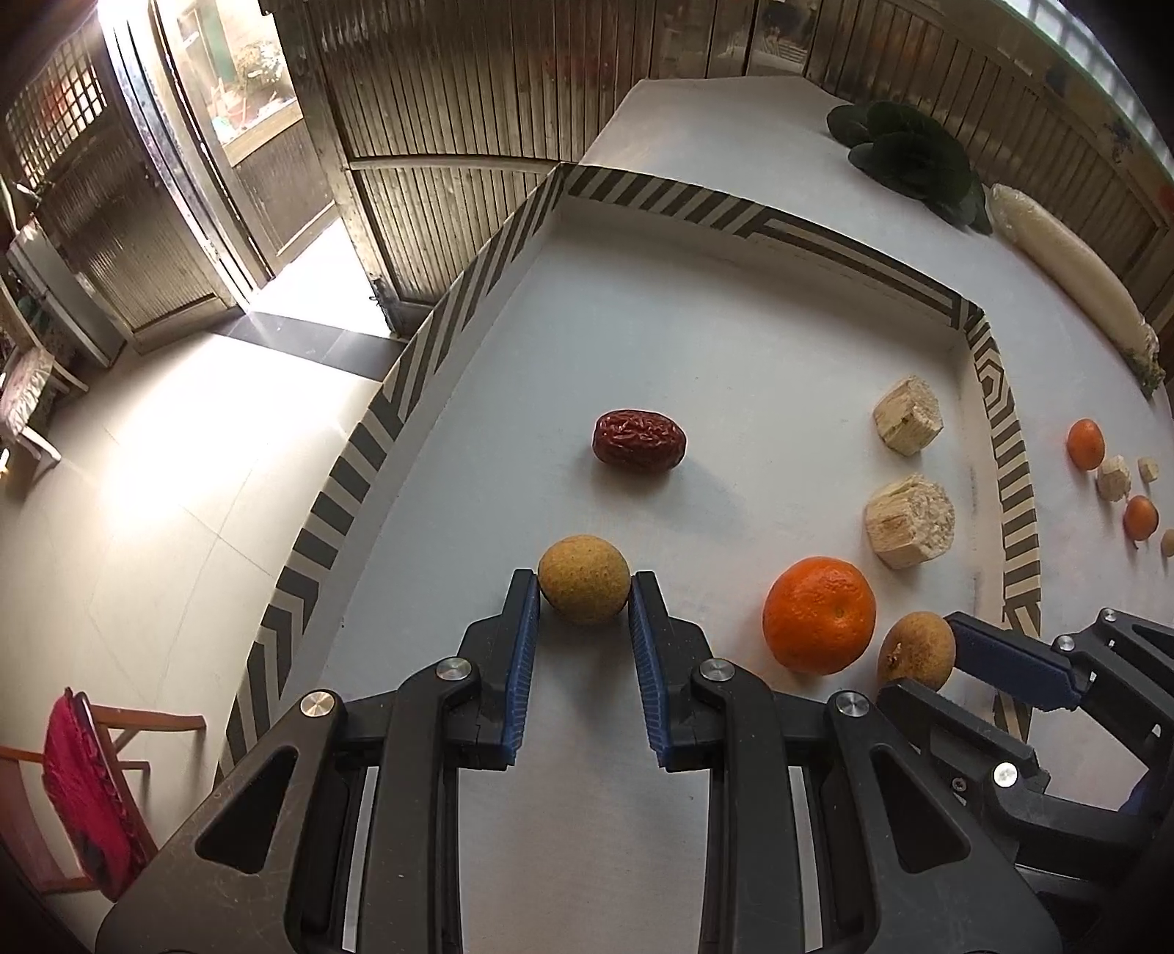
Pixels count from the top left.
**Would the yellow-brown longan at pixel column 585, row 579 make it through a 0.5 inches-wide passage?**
no

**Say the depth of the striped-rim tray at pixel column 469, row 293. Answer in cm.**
14.6 centimetres, roughly.

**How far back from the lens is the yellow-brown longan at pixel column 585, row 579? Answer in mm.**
112 millimetres or so.

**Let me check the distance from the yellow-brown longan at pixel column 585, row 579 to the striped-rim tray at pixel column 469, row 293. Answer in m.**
It's about 0.104 metres.

